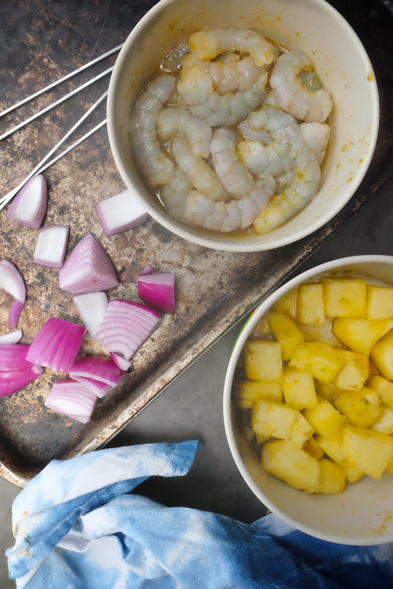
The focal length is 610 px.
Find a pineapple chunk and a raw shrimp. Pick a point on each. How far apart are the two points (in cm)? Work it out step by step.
Pineapple chunk: pixel (291, 464), depth ≈ 34.3 cm
Raw shrimp: pixel (149, 131), depth ≈ 32.1 cm
Difference in the image plane ≈ 19.8 cm
Depth difference = 34.3 − 32.1 = 2.2 cm
Distance = √(difference in the image plane² + depth difference²) = √(19.8² + 2.2²) = 19.9 cm
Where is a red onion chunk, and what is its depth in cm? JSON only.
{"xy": [127, 326], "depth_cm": 37.2}
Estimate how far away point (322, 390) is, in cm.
35.8
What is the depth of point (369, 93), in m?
0.302
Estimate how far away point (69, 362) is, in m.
0.379
